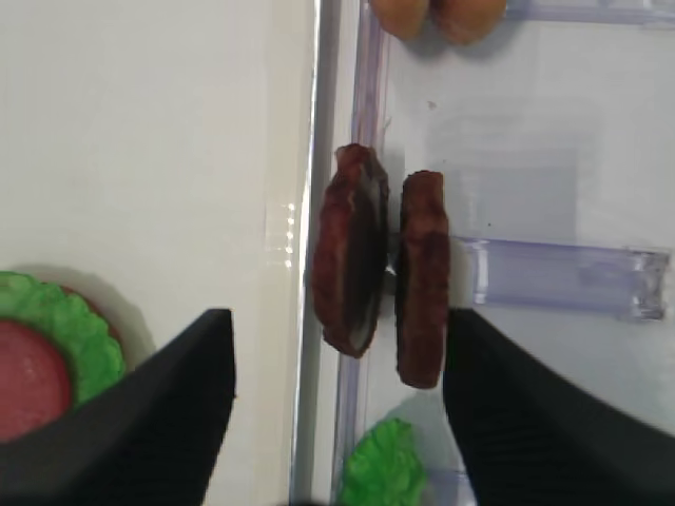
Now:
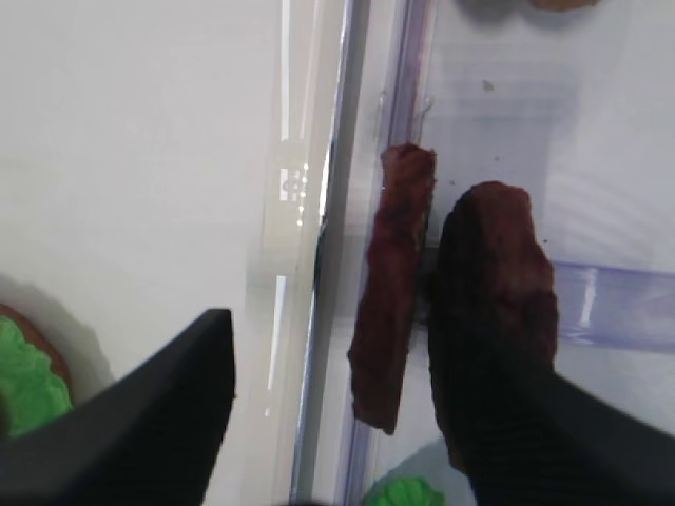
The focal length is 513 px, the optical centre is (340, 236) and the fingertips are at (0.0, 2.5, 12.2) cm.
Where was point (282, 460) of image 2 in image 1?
[288, 411]
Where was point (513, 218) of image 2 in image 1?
[424, 189]
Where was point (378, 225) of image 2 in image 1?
[327, 195]
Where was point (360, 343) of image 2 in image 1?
[315, 274]
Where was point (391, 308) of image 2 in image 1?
[332, 247]
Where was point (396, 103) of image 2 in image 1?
[361, 121]
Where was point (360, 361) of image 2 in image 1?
[317, 287]
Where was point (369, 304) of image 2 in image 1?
[320, 247]
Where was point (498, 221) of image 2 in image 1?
[414, 192]
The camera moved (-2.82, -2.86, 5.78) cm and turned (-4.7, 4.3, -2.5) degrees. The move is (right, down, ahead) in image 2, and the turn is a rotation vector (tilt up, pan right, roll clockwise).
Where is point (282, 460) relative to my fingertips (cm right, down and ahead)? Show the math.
Same point in image 1: (288, 411)
Lens distortion: small
Without the rotation = (288, 411) rotated by (4.7, -4.3, 2.5) degrees = (244, 364)
Disparity in y = 364 - 460 = -96 px
Pixels from centre = 364 - 236 = 128 px
Depth = (focal length * move down - pixels from centre * move ahead) / disparity = (513 * (-2.86) - 128 * 5.78) / (-96) = (-1467.18 - 739.84) / (-96) = -2207.02 / (-96) = 23.0 cm
Right of the camera = (x - centre x) * depth / focal length = (282 - 340) * 23.0 / 513 = -2.6 cm
Down from the camera = (y - centre y) * depth / focal length = (460 - 236) * 23.0 / 513 = 10.0 cm
Offset = (right, down, depth) - fingertips = (-2.6, 10.0, 23.0) - (0.0, 2.5, 12.2) = (-2.6, 7.5, 10.8) cm
If I closed now, would that point be between the fingertips? no
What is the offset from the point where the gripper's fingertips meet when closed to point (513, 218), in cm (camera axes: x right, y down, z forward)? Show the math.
Same point in image 1: (424, 189)
Lens distortion: small
Without the rotation = (424, 189) rotated by (4.7, -4.3, 2.5) degrees = (388, 150)
Disparity in x = 388 - 513 = -125 px
Pixels from centre = 388 - 340 = 48 px
Depth = (focal length * move right - pixels from centre * move ahead) / disparity = (513 * (-2.82) - 48 * 5.78) / (-125) = (-1446.66 - 277.44) / (-125) = -1724.1 / (-125) = 13.8 cm
Right of the camera = (x - centre x) * depth / focal length = (513 - 340) * 13.8 / 513 = 4.7 cm
Down from the camera = (y - centre y) * depth / focal length = (218 - 236) * 13.8 / 513 = -0.5 cm
Offset = (right, down, depth) - fingertips = (4.7, -0.5, 13.8) - (0.0, 2.5, 12.2) = (4.7, -3.0, 1.6) cm
If I closed now, would that point be between the fingertips? no
